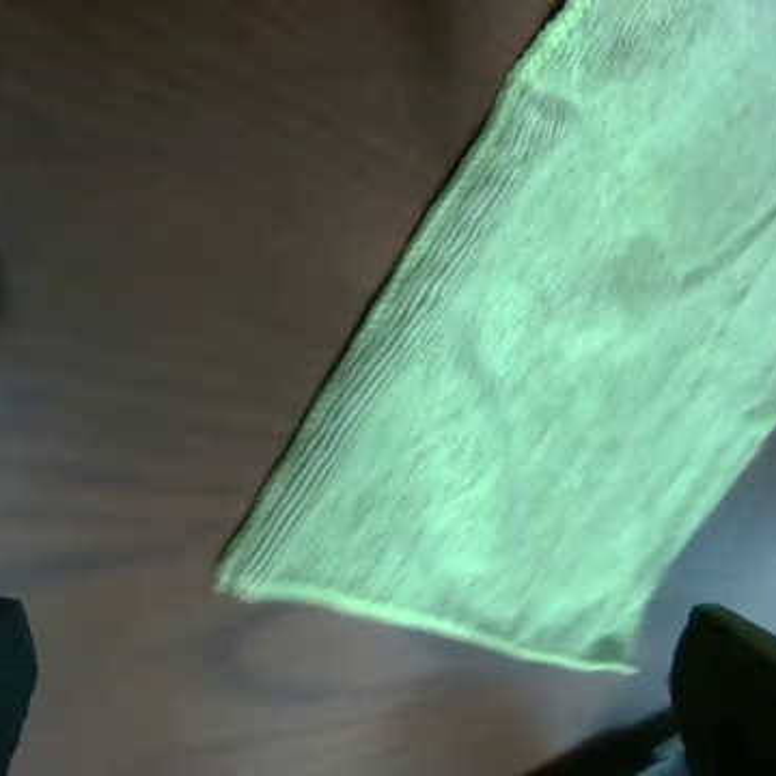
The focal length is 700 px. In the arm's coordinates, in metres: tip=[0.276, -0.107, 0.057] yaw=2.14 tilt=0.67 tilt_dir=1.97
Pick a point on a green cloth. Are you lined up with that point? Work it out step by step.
Green cloth: at (621, 305)
Spot straight below the gripper: (121, 401)
Offset right in the image ≈ 0.181 m
Offset up in the image ≈ -0.028 m, ignoring height (the point only appears above the landing spot because of the viewpoint)
Image right, in the arm's axes = (cos(yaw), sin(yaw)) = (cos(2.14), sin(2.14)) = (-0.539, 0.842)
Image up, in the arm's axes = (-sin(yaw), cos(yaw)) = (-0.842, -0.539)
Move = offset right * image right + offset up * image up = 0.181 * (-0.539, 0.842) + (-0.028) * (-0.842, -0.539) = (-0.074, 0.167) m
Target = tip + move = (0.276, -0.107) + (-0.074, 0.167) = (0.202, 0.060) m
Distance to move = sqrt((-0.074)^2 + 0.167^2) = 0.183 m
Lined up (within 0.02 m)? 0.183 >= 0.02, so no
